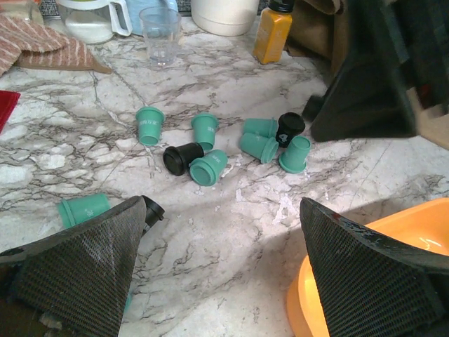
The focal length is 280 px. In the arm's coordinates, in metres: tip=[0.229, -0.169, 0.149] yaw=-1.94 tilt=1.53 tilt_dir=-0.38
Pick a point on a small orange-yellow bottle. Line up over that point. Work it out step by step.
Small orange-yellow bottle: pixel (275, 24)
Where the gripper would land: (193, 279)
Offset right in the picture ≈ 0.102 m
Offset up in the picture ≈ 0.382 m
Picture right, in the arm's axes = (cos(yaw), sin(yaw)) = (cos(-1.94), sin(-1.94)) = (-0.361, -0.933)
Picture up, in the arm's axes = (-sin(yaw), cos(yaw)) = (0.933, -0.361)
Move = offset right × picture right + offset up × picture up = 0.102 × (-0.361, -0.933) + 0.382 × (0.933, -0.361) = (0.320, -0.233) m
New position = tip + move = (0.229, -0.169) + (0.320, -0.233) = (0.549, -0.402) m
Length of the move = √(0.320² + (-0.233)²) = 0.396 m
Lined up to begin with (within 0.02 m)? 0.396 ≥ 0.02, so no
